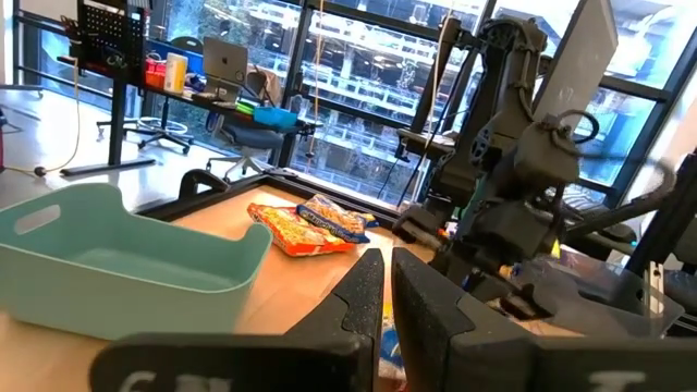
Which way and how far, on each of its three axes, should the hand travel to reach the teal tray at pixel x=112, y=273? 18.2cm left / 8.0cm down / 12.0cm forward
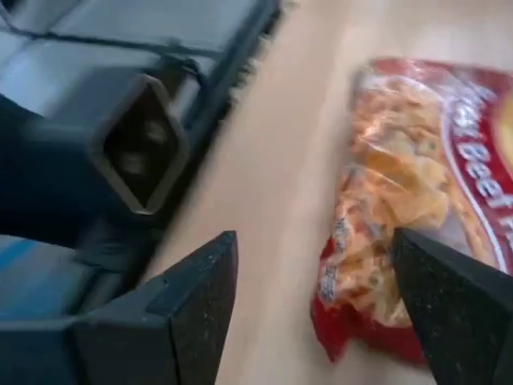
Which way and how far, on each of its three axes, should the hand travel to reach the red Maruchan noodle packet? 5.0cm right / 2.4cm up / 0.9cm forward
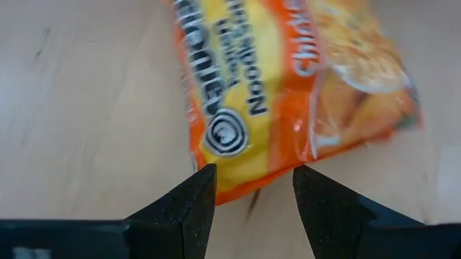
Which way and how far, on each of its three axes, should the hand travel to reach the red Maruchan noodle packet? 2.5cm right / 3.4cm up / 2.4cm forward
